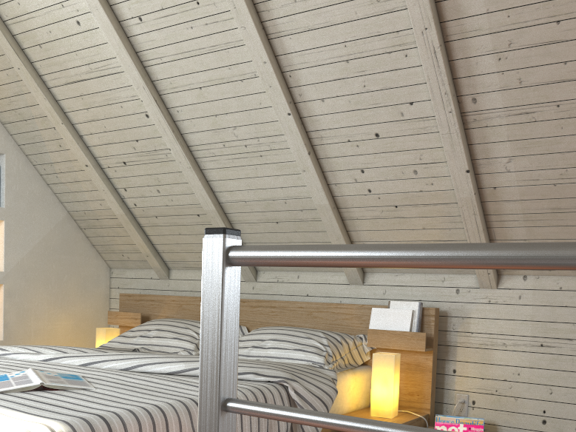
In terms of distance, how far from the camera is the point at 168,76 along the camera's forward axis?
8.80ft

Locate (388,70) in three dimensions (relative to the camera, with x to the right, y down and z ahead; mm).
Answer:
(331, -469, 2250)

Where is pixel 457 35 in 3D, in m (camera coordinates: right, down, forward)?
(0.51, -0.53, 2.08)

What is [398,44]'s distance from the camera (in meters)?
2.18

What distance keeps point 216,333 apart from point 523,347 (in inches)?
82.7

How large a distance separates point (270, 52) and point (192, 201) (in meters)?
0.97

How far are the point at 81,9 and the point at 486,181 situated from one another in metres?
1.66

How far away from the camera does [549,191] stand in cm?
227

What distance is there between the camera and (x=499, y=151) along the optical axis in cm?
226

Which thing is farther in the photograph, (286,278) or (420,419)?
(286,278)

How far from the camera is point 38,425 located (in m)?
1.34

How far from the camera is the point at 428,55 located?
6.93 ft

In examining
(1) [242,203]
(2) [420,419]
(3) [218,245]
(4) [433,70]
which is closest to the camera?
(3) [218,245]

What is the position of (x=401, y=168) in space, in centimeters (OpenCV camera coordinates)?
(42, -17, 248)

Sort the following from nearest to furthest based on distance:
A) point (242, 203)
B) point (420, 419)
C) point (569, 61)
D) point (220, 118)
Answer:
point (569, 61)
point (420, 419)
point (220, 118)
point (242, 203)

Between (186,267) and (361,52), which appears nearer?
(361,52)

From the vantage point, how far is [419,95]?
7.41 feet

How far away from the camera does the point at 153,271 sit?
368 cm

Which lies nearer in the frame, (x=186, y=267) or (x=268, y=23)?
(x=268, y=23)

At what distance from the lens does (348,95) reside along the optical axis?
2.38 meters

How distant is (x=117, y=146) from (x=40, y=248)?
83cm

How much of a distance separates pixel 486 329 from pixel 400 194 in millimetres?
655

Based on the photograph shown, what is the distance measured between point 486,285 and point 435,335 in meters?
0.29
